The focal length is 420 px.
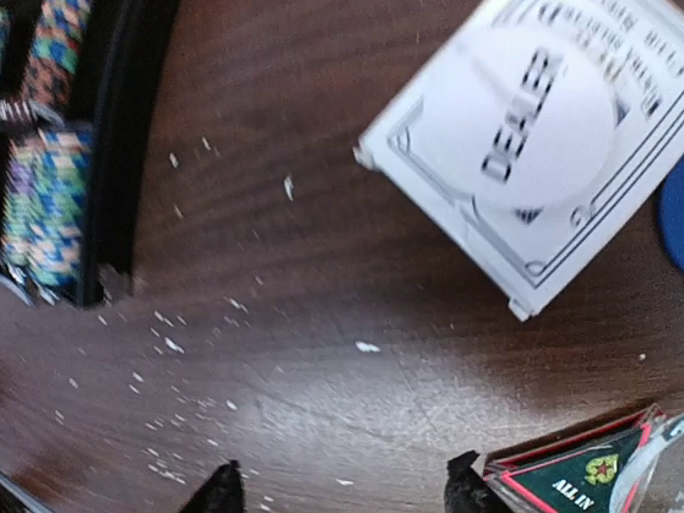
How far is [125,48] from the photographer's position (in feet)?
0.52

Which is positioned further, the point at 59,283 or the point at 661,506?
the point at 59,283

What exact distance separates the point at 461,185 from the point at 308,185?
75 millimetres

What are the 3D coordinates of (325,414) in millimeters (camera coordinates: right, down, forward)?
(-7, 64, 161)

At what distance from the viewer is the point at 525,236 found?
0.09 metres

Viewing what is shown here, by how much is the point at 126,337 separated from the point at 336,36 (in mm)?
186

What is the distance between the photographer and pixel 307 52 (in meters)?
0.15

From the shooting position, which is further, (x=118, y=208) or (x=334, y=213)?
(x=118, y=208)

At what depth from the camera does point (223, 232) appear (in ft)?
0.57

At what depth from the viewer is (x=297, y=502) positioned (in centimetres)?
17.1

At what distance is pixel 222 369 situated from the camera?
180 mm

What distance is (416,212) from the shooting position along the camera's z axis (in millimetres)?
141

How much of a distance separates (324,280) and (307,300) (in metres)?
0.01

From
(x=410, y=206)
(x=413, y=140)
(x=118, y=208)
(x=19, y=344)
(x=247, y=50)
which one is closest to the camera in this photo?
(x=413, y=140)

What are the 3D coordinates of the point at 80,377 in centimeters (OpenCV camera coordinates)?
(-17.7, 8.1, 23.4)

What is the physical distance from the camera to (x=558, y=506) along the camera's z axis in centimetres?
12.3

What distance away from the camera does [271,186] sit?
163 millimetres

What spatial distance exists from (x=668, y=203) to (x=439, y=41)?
9.6 cm

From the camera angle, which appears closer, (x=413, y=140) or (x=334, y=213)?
(x=413, y=140)

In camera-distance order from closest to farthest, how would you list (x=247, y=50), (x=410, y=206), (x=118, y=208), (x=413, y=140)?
(x=413, y=140) → (x=410, y=206) → (x=247, y=50) → (x=118, y=208)

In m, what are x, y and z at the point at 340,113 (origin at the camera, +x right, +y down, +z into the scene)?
(-0.001, -0.054, 0.150)

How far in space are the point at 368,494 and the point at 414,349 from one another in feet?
0.23

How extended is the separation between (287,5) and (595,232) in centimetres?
14.8
